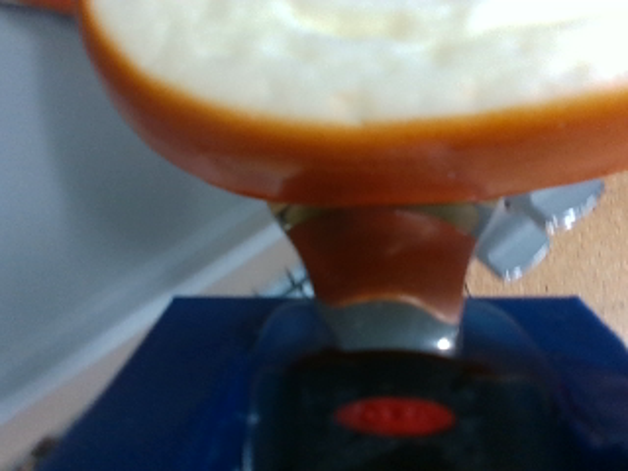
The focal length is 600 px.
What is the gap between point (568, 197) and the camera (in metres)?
0.26

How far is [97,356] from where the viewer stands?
0.485 feet

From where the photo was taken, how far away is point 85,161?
157 millimetres

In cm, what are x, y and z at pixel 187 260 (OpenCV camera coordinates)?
(-3.5, 0.6, 15.2)

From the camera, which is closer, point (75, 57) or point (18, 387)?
point (18, 387)

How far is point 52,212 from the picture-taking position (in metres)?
0.15

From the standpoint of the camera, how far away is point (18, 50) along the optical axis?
0.540ft

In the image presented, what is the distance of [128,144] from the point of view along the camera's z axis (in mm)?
159

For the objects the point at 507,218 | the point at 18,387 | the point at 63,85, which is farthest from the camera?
the point at 507,218

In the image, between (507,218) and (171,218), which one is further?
(507,218)

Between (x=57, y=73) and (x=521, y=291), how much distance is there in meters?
0.34

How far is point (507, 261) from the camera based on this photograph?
0.30 m

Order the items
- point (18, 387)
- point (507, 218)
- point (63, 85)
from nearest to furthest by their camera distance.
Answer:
point (18, 387)
point (63, 85)
point (507, 218)

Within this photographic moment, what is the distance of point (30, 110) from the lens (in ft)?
0.53

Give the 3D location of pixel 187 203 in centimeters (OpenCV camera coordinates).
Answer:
(-3.5, -0.8, 15.5)

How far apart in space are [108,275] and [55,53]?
6.5cm

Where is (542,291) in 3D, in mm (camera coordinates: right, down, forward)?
(150, 39, 416)

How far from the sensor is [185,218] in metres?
0.15

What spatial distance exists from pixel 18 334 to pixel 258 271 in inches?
2.32

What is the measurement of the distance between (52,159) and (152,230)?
0.03 meters

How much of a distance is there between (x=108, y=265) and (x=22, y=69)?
6.1cm
